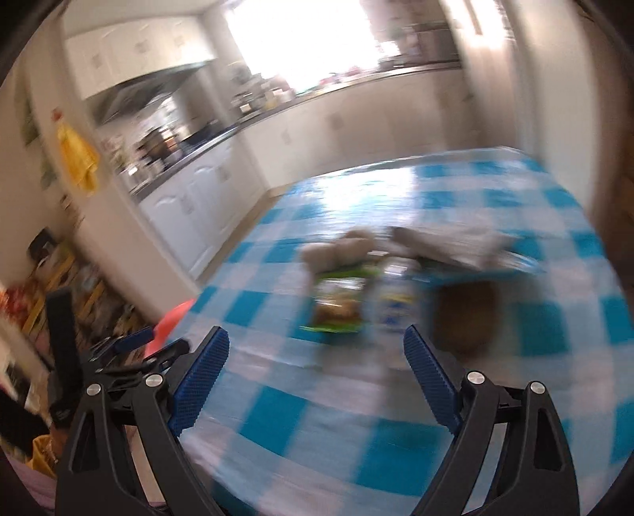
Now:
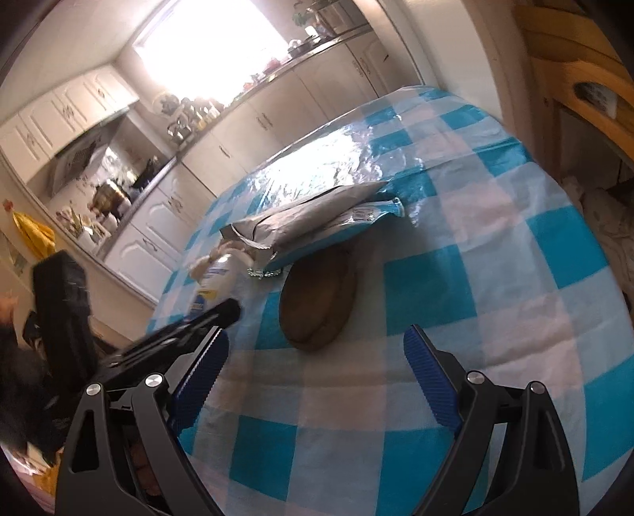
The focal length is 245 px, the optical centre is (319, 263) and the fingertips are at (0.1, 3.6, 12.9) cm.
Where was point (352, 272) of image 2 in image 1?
[496, 304]
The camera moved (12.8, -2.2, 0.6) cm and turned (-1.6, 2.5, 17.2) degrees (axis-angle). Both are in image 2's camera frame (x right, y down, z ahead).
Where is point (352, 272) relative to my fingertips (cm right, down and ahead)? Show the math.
In image 1: (496, 304)
Lens distortion: too large to triangulate
Depth ~ 17.7 cm
Right of the camera = (x - centre x) * depth / focal length = (352 - 319) * 17.7 / 245 = 2.4 cm
Down from the camera = (y - centre y) * depth / focal length = (272 - 263) * 17.7 / 245 = 0.7 cm
From the fingertips = (right, down, depth) - fingertips = (2.4, 0.7, 17.7) - (0.1, 3.6, 12.9) = (2.3, -2.9, 4.8) cm
Between the fingers? no
